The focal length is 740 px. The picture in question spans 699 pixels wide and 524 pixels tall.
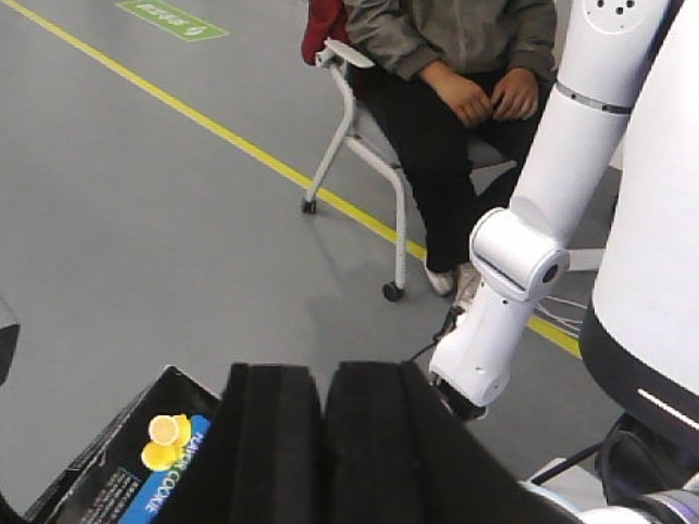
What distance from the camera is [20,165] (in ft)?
8.089

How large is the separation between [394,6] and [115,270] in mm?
1037

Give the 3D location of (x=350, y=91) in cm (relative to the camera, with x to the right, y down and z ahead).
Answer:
(0.5, -46.8, 199.2)

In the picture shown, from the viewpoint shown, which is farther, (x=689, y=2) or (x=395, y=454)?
(x=689, y=2)

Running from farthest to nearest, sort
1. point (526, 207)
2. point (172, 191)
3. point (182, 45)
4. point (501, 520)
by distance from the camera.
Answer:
point (182, 45), point (172, 191), point (526, 207), point (501, 520)

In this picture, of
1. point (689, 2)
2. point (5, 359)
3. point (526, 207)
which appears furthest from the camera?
point (526, 207)

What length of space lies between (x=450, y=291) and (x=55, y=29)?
272.7cm

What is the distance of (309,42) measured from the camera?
201.4 centimetres

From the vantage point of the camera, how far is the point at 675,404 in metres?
0.641

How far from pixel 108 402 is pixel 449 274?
3.183ft

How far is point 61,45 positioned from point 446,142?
2.479 meters

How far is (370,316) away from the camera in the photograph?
6.555 feet

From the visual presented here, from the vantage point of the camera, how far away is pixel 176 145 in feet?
8.932

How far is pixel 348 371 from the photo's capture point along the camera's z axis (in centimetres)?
11.1

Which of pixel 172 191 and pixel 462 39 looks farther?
pixel 172 191

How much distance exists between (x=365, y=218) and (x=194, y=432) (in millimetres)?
1924

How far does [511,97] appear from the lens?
1.829 metres

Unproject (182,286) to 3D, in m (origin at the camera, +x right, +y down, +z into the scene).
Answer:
(-0.459, 0.068, 2.010)

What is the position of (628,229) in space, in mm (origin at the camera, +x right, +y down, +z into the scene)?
(241, -28, 650)

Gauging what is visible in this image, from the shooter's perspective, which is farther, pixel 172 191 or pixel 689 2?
pixel 172 191

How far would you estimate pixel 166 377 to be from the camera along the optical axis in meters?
0.524

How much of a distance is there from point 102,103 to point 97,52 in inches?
25.31

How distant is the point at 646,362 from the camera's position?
2.128ft
